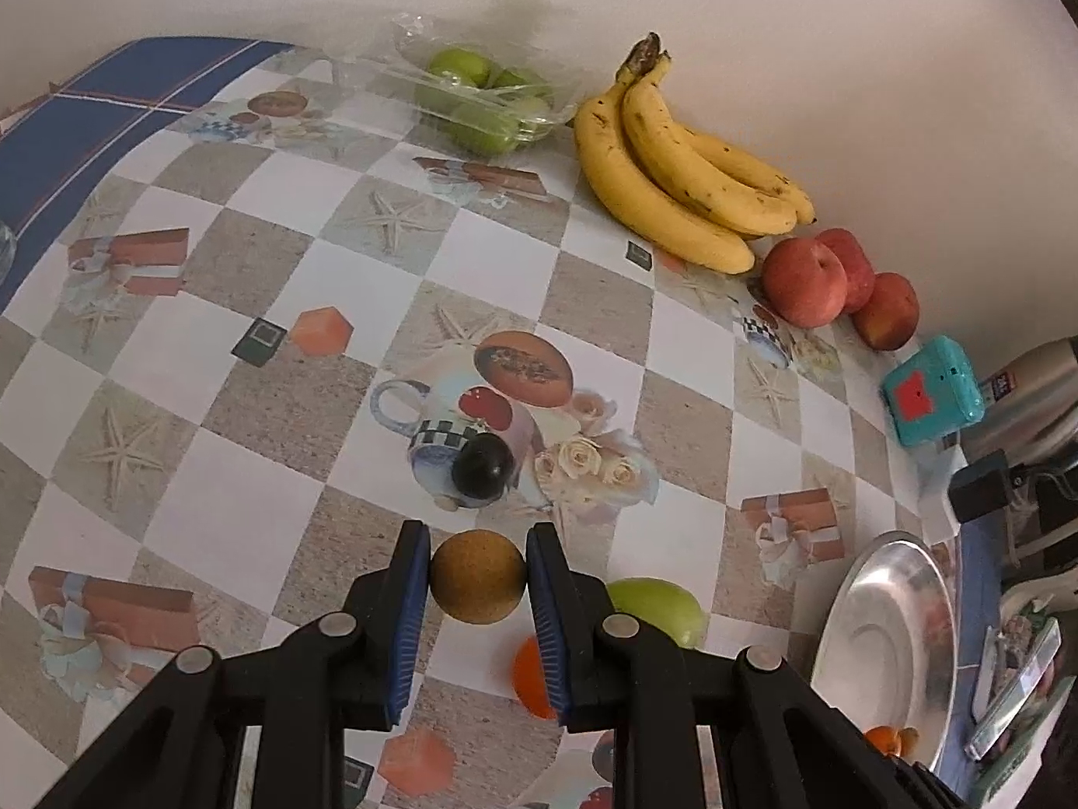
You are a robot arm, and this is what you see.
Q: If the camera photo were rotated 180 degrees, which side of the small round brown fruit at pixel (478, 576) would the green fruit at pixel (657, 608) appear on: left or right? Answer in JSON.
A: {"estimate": "left"}
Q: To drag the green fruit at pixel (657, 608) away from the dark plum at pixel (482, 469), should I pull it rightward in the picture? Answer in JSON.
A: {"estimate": "yes"}
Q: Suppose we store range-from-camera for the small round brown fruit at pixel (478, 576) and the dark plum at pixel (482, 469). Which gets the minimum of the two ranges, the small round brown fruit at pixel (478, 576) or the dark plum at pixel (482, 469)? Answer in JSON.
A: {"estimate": "the small round brown fruit"}
